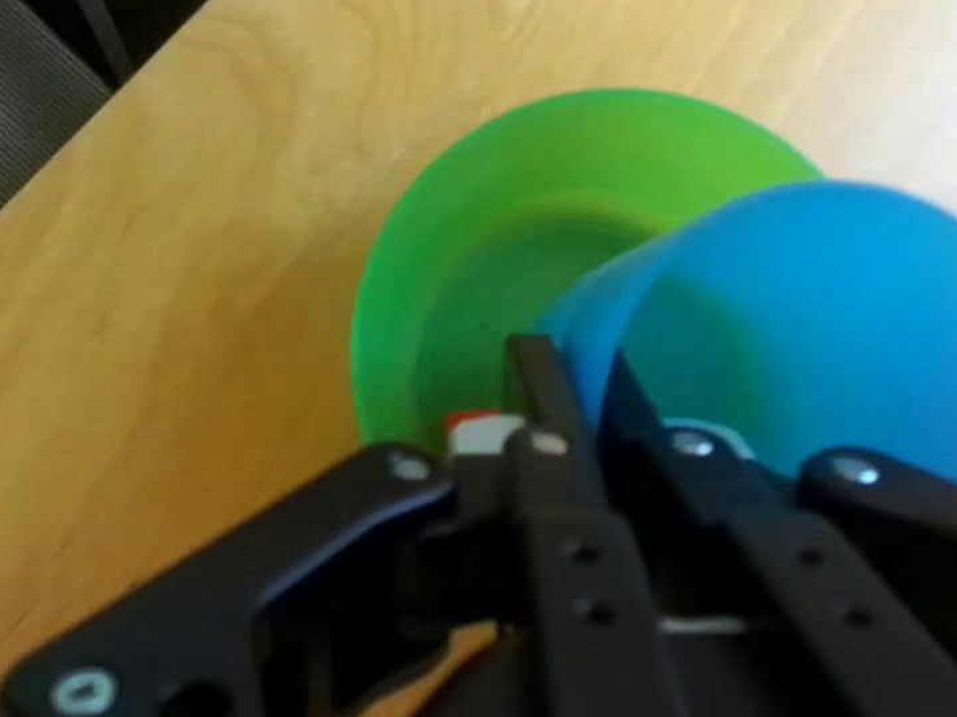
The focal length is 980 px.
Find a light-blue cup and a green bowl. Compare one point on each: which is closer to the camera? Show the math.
Light-blue cup: at (822, 323), depth ≈ 19.0 cm
Green bowl: at (595, 166), depth ≈ 23.9 cm
Compare the depths: 19.0 < 23.9
Closer to the camera: light-blue cup
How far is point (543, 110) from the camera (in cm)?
21.4
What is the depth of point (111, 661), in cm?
8.8
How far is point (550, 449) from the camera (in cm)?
12.7
